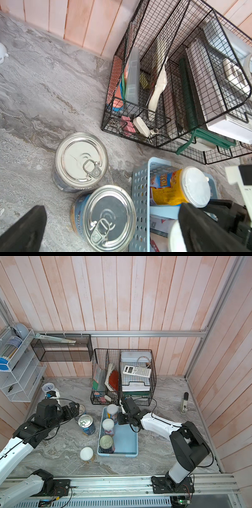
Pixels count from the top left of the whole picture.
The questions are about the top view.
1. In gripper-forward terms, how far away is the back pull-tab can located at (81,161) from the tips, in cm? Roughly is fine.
Close to 12 cm.
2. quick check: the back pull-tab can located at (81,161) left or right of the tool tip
Left, I think.
